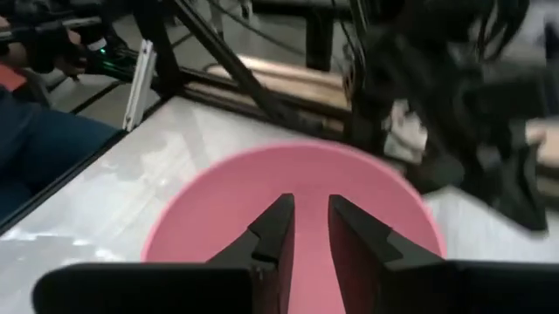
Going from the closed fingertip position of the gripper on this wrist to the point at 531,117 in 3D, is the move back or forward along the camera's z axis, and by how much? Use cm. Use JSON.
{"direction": "forward", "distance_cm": 7.2}

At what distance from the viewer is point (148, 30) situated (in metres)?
0.431

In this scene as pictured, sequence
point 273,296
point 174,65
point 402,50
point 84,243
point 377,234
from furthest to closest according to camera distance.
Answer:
point 174,65, point 84,243, point 402,50, point 377,234, point 273,296

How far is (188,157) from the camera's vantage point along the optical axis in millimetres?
429

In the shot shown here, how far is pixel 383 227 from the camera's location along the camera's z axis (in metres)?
0.075

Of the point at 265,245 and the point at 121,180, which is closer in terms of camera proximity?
the point at 265,245

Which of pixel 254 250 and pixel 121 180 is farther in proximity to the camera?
pixel 121 180

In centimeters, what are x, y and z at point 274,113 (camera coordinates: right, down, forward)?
(-1.3, -7.1, 44.6)

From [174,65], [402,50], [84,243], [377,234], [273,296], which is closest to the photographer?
[273,296]

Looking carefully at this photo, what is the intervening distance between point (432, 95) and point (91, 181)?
444mm

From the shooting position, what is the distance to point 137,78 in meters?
0.462

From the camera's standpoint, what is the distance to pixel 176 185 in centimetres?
39.4

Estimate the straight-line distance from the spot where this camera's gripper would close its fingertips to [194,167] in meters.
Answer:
0.337

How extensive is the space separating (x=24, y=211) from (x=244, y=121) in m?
0.331

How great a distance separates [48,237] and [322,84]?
45.1 cm

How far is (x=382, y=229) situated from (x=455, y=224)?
34.6 centimetres

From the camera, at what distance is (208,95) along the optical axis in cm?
50.2

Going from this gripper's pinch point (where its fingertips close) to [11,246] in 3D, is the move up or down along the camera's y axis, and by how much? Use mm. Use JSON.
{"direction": "down", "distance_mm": 89}

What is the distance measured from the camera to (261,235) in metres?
0.070

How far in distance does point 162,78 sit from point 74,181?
8.47 inches

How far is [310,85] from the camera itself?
49.3 centimetres

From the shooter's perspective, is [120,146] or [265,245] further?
[120,146]

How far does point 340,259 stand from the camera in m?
0.084

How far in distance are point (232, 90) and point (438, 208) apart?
0.375m

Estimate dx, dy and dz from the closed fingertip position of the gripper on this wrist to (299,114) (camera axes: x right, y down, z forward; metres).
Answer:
(0.015, -0.089, 0.342)

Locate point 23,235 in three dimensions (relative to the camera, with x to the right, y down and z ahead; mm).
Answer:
(-329, 96, 353)

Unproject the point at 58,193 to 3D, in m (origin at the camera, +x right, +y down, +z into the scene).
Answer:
(-0.319, 0.048, 0.395)
